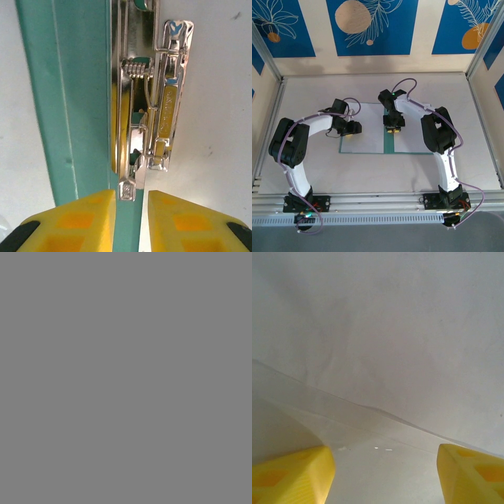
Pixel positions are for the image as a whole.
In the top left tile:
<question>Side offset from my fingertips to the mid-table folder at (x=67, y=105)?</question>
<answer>2.8 centimeters to the left</answer>
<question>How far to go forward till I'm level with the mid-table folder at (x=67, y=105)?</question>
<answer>approximately 1.4 centimeters</answer>
